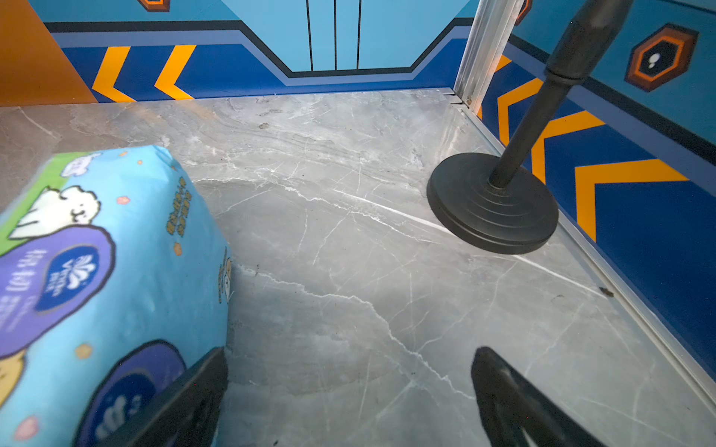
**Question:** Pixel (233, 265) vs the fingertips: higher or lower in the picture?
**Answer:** higher

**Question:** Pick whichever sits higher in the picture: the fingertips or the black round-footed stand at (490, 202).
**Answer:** the black round-footed stand at (490, 202)

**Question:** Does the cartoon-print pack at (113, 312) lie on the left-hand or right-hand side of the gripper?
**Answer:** left

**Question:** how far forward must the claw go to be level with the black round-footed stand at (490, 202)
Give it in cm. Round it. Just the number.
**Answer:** 14

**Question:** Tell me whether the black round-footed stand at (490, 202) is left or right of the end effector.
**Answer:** right

